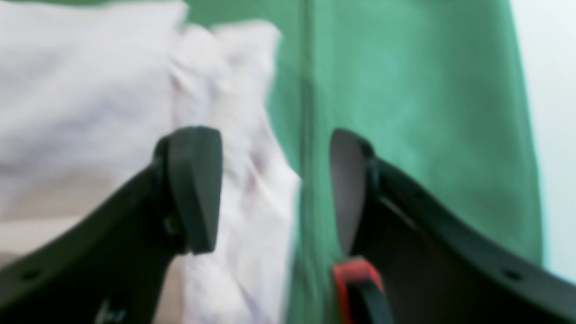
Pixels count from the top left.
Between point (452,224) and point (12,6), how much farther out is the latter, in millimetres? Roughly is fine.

119 mm

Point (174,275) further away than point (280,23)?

No

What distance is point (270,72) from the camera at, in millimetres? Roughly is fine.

218 mm

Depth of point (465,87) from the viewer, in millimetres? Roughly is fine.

247 mm

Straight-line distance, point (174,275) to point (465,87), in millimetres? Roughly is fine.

257 mm

